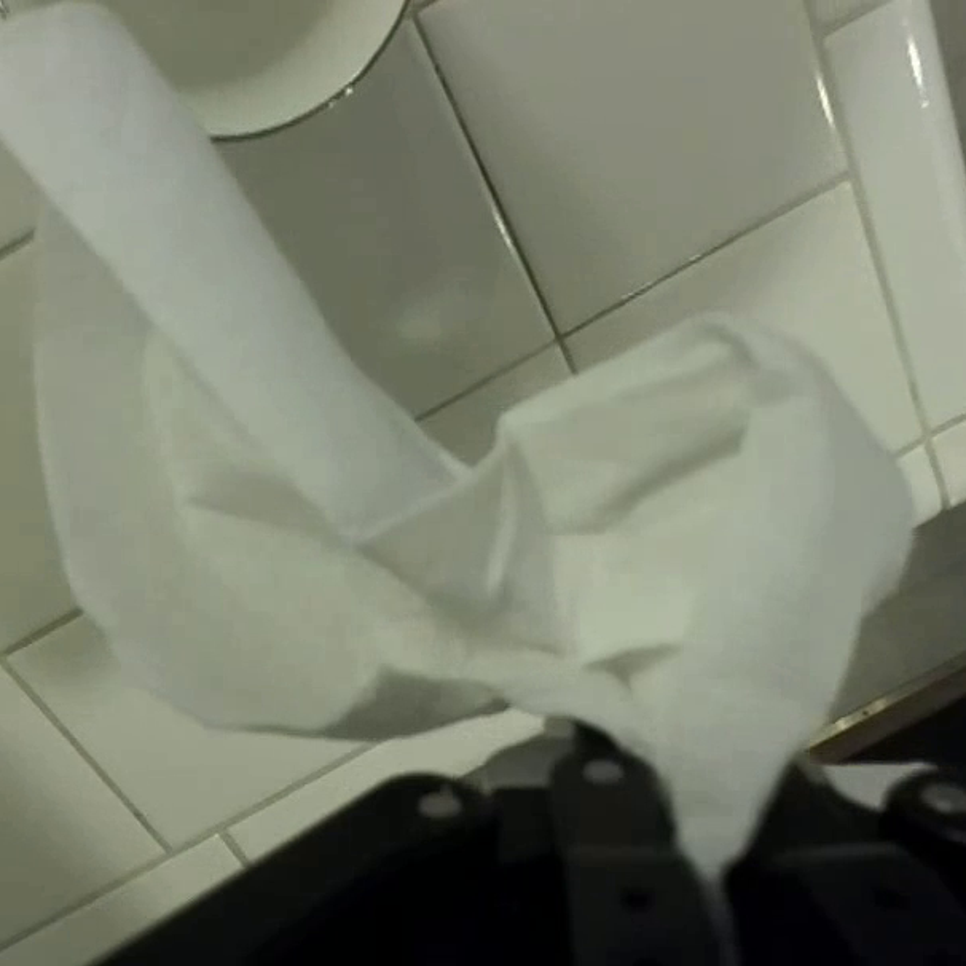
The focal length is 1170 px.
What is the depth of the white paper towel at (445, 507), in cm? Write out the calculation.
Physical size ≈ 12.1 cm
Opposite edges: (37, 310), (832, 694)
Size in the image = √((832 − 37)² + (694 − 310)²) = 883 px
Distance = focal length × physical size ÷ size in the image = 1170 × 12.1 ÷ 883 = 16.0 cm
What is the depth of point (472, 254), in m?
0.375
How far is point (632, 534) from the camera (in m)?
0.162
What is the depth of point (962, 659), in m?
1.804
